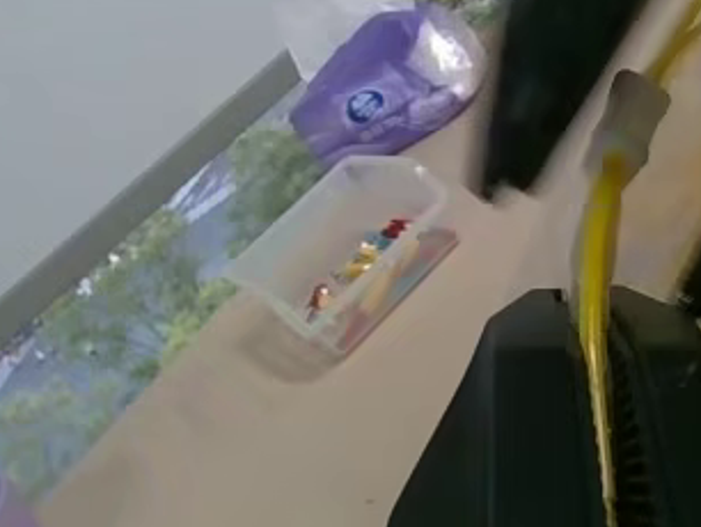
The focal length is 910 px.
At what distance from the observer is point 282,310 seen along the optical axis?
41.9 centimetres

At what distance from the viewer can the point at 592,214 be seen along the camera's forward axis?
0.087 m

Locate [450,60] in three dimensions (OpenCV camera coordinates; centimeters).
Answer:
(6.4, -12.7, 56.0)

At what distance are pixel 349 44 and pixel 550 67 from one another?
0.505 metres

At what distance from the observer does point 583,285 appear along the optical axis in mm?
84

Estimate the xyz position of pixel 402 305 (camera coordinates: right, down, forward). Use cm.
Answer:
(2.5, 1.9, 40.8)

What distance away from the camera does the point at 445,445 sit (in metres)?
0.073

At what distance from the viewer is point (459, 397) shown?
0.252 feet

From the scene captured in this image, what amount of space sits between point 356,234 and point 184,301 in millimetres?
344

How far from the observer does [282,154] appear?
2.634 feet

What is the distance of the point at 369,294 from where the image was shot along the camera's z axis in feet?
1.361

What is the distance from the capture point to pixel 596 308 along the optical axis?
0.082 metres

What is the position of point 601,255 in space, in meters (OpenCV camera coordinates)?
(0.024, -0.001, 0.085)

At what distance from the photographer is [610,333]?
80 mm
